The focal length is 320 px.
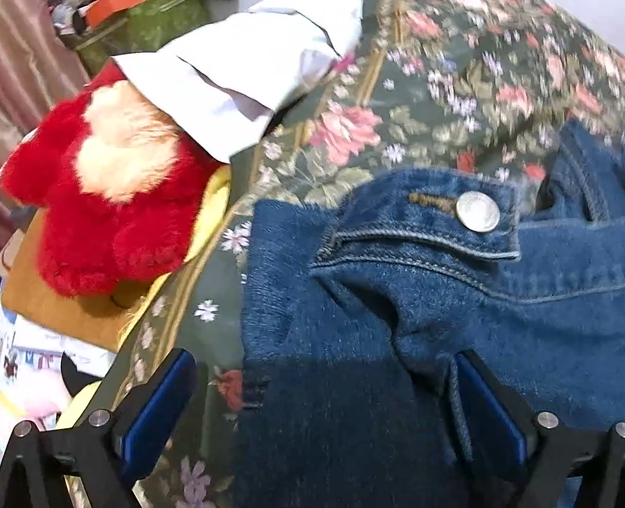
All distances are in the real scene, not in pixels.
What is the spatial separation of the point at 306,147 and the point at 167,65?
0.703 ft

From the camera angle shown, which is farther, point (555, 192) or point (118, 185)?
point (118, 185)

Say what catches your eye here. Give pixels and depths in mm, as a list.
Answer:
- white cloth [259, 62]: 278 mm
- dark floral bedspread [449, 62]: 245 mm
- red plush toy [105, 201]: 223 mm
- green box [157, 21]: 822 mm

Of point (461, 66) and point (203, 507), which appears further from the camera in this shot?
point (461, 66)

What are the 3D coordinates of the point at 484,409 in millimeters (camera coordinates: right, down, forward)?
(50, 45, 74)

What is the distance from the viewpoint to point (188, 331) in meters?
0.135

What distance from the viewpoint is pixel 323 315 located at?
0.116 m

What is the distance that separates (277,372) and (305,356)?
12mm

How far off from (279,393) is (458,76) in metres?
0.297

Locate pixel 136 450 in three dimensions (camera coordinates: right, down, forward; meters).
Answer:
(-0.045, 0.048, 0.058)

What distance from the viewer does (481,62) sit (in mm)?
250

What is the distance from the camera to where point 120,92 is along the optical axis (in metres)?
0.240

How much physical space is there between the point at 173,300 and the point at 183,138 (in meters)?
0.172

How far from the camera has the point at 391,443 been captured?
0.284ft

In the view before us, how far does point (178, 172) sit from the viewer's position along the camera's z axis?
0.821 ft

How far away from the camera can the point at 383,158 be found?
17.8 cm

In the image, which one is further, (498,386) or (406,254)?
(406,254)

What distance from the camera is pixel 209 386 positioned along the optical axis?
121mm
